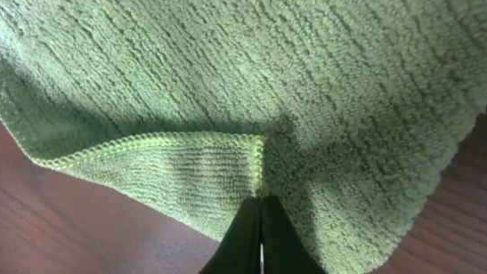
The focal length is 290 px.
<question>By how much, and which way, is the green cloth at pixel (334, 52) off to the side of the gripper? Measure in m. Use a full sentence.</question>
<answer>The left/right displacement of the green cloth at pixel (334, 52) relative to the tool tip is 0.022m to the right.</answer>
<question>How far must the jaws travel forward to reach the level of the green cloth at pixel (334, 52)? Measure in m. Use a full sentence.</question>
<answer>In the gripper's forward direction, the gap from the tips to the green cloth at pixel (334, 52) measures 0.009m.</answer>
